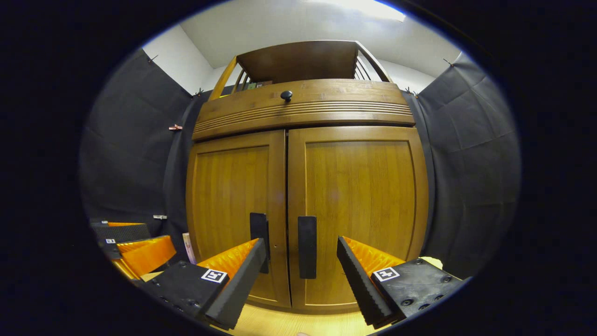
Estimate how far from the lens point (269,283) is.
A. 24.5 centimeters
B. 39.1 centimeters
A
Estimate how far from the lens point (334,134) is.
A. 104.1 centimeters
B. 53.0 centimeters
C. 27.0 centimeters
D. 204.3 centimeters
C
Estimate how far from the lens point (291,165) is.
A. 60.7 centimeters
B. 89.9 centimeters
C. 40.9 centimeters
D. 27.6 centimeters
D
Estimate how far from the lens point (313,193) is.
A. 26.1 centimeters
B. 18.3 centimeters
A
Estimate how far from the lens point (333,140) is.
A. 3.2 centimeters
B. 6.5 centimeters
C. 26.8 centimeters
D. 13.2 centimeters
C
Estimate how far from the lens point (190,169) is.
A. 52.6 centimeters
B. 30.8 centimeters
B
